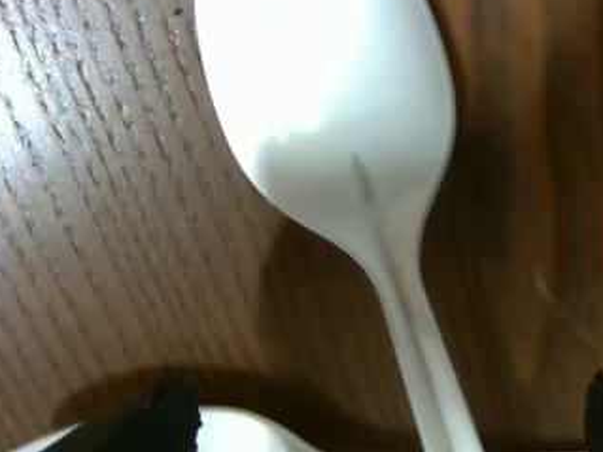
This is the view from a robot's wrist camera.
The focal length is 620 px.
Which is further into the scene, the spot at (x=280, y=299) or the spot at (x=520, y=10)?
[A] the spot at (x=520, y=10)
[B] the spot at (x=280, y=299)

B

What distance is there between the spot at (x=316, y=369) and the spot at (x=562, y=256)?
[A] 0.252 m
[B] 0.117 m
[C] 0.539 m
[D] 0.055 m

D

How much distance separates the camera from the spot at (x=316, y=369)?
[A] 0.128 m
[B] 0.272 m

A

